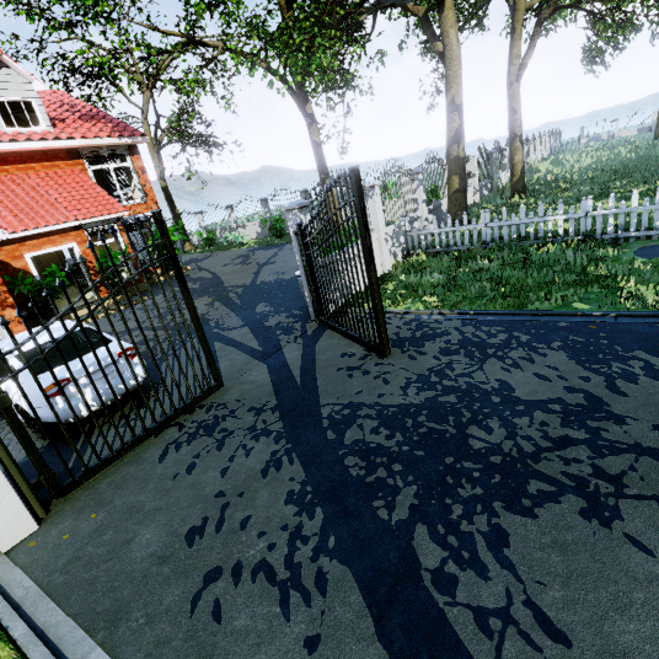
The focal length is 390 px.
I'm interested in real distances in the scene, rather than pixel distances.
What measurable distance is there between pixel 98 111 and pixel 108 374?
1893 cm

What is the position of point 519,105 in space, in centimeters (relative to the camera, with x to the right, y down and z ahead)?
(756, -889, 1549)

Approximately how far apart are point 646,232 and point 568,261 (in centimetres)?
242

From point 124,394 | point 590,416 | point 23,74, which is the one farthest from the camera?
point 23,74

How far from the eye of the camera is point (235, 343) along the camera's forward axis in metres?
8.69

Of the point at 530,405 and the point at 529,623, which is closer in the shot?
the point at 529,623

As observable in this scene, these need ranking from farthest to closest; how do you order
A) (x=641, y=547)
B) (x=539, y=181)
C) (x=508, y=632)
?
(x=539, y=181) > (x=641, y=547) > (x=508, y=632)

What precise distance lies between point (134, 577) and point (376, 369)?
3.95 meters

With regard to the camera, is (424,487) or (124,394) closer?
(424,487)

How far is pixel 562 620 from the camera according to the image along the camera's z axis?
2460mm

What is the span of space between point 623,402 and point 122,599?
529 cm

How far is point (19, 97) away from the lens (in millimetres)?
15519

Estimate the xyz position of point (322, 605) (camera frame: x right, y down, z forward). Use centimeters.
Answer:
(-5, 207, 292)

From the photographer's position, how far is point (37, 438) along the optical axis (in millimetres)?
6510

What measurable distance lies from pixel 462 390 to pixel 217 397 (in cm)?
385

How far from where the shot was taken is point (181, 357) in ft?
28.3

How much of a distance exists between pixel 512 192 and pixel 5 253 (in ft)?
63.5

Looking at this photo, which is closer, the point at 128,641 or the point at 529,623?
the point at 529,623

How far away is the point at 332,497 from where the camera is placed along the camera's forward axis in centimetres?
389

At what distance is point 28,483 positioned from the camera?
4.51m

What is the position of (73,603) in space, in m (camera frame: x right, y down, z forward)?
(-2.23, 2.39, 3.47)

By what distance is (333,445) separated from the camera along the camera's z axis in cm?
464

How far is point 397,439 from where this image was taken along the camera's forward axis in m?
4.48
